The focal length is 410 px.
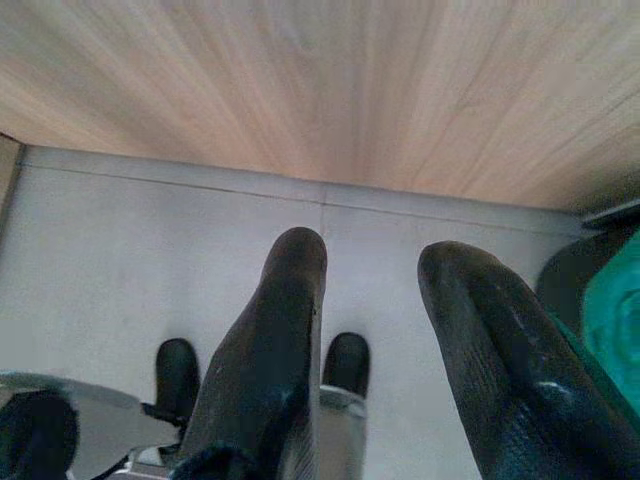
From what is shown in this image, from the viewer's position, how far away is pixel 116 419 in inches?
16.48

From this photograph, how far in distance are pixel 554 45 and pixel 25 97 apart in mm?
576

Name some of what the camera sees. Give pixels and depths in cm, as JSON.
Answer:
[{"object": "green bin", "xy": [616, 331], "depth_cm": 39.1}]

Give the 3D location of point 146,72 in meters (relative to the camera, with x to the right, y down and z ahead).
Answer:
(-0.168, -0.155, 0.380)

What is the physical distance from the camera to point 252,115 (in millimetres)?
443

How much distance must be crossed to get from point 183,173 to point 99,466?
0.47 m

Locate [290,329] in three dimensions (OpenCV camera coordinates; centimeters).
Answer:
(-0.5, 1.5, 6.3)

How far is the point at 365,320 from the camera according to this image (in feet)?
2.11

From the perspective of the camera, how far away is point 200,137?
53.5 centimetres

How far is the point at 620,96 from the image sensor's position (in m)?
0.31

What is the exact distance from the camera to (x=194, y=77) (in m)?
0.38

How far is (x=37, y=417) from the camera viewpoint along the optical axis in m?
0.32

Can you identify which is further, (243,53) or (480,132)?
(480,132)

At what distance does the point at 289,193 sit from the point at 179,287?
248mm

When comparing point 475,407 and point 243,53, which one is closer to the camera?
point 475,407

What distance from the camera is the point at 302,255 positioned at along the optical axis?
0.285ft

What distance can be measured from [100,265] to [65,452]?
419mm

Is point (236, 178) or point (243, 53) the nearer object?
point (243, 53)
